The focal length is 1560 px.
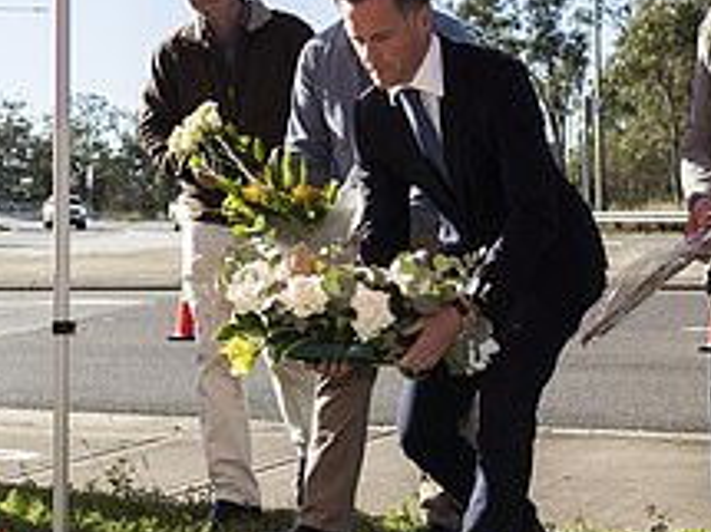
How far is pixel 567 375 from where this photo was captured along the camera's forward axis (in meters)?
11.0

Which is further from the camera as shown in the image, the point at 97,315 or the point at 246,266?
the point at 97,315

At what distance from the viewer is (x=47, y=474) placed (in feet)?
23.8

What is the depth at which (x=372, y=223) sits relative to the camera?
418 centimetres

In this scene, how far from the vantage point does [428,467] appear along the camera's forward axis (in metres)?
4.37

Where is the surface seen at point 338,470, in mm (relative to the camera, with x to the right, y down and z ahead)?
(-49, 649, 5059)

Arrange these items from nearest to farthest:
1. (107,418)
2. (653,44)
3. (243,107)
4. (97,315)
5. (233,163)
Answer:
(233,163)
(243,107)
(107,418)
(97,315)
(653,44)

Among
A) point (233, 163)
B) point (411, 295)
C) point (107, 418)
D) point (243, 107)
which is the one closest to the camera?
point (411, 295)

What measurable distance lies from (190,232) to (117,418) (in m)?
3.87

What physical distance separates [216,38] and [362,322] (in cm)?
228

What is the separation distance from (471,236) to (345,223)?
0.34 m

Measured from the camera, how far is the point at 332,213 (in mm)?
4010

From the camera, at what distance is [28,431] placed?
8.87 m

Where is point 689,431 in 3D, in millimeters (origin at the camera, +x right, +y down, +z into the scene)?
(1811, 894, 8475)

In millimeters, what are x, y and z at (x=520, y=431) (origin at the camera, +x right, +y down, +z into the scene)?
(411, 407, 3894)

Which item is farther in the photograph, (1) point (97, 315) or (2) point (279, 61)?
(1) point (97, 315)

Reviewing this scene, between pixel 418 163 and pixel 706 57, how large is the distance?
87 centimetres

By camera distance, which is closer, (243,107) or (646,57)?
(243,107)

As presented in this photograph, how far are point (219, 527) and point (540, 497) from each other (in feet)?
4.75

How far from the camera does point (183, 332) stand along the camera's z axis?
19.2ft

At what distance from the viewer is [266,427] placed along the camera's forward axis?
29.0 feet

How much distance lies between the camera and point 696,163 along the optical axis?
13.5 ft

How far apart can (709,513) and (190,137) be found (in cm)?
279
